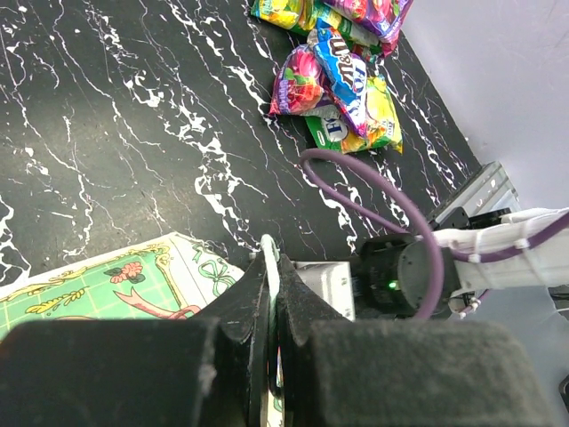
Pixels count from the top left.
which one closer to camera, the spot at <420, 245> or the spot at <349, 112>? The closer one is the spot at <420, 245>.
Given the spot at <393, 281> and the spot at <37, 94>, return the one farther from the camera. The spot at <37, 94> is farther.
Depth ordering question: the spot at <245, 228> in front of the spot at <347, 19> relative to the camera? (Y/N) Y
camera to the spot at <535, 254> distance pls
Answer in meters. Depth: 0.240m.
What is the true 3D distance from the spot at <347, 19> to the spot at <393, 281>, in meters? 0.410m or so.
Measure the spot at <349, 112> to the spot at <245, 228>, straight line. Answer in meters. About 0.208m, straight-line.
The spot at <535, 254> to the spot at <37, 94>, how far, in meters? Approximately 0.446m.
